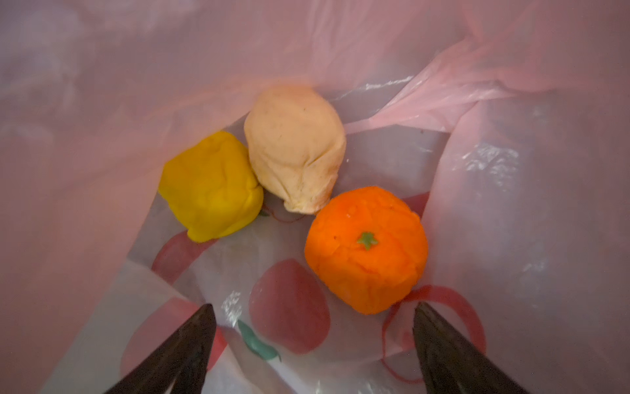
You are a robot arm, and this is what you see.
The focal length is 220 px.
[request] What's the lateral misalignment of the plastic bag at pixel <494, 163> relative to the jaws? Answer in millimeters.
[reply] Right 138 millimetres
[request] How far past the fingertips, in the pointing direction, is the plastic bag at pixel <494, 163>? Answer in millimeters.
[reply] 93 millimetres
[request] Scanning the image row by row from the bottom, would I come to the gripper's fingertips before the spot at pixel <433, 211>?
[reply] Yes
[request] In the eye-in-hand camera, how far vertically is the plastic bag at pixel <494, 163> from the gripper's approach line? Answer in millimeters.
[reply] Up 31 millimetres
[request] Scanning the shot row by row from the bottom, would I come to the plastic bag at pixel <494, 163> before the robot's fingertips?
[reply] No
